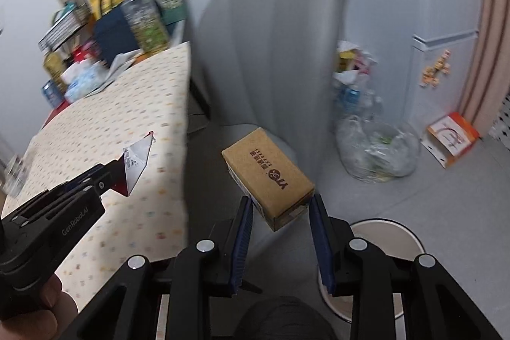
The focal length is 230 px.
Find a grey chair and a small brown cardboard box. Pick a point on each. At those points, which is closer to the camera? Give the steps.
Grey chair: pixel (263, 40), depth ~ 53.4 cm
Small brown cardboard box: pixel (267, 177), depth ~ 11.3 cm
Comparison: 11.3 < 53.4
Closer: small brown cardboard box
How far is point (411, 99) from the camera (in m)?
0.84
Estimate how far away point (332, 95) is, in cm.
37.3
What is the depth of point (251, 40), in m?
0.56
